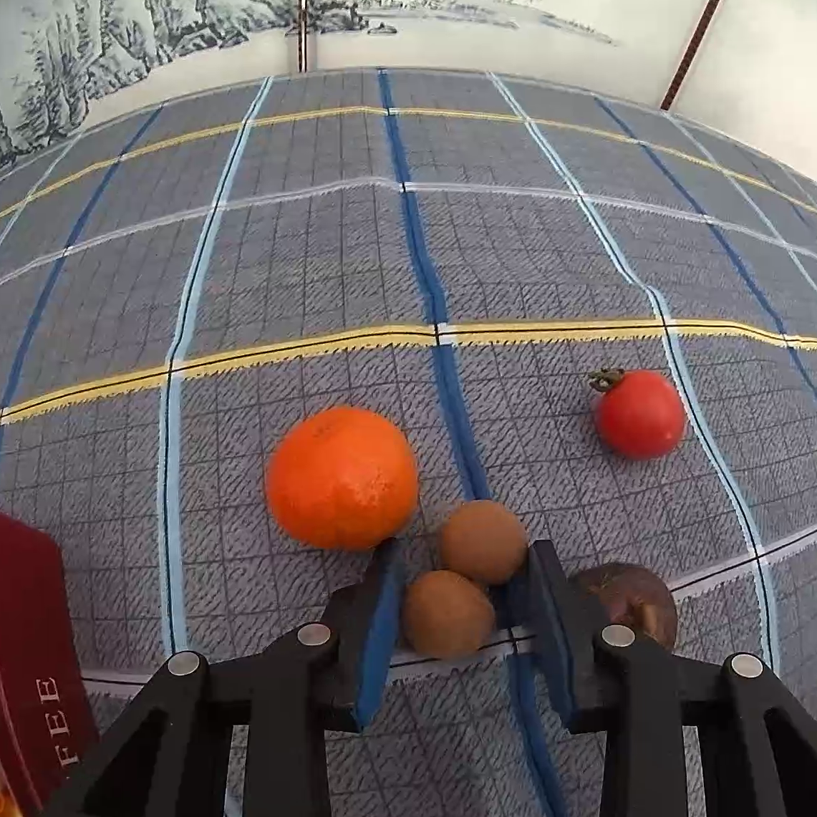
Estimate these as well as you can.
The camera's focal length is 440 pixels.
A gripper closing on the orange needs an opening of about 41 mm.
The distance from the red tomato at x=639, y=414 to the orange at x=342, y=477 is 95 mm.
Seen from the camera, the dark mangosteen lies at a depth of 107 mm.
